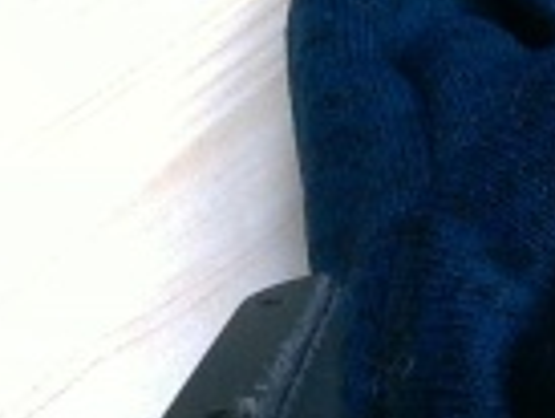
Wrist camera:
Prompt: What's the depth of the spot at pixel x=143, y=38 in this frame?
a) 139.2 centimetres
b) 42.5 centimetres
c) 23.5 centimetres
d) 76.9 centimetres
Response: c) 23.5 centimetres

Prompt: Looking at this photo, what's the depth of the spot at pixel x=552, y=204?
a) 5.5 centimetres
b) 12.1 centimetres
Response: b) 12.1 centimetres

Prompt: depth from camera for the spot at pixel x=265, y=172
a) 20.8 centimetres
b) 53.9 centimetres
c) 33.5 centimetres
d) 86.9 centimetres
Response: a) 20.8 centimetres

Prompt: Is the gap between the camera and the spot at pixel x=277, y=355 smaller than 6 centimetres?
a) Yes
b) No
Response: b) No

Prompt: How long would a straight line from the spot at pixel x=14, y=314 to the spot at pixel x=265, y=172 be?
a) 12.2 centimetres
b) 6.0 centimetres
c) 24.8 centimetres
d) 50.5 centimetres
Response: b) 6.0 centimetres

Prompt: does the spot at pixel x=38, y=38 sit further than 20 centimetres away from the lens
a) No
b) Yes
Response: b) Yes

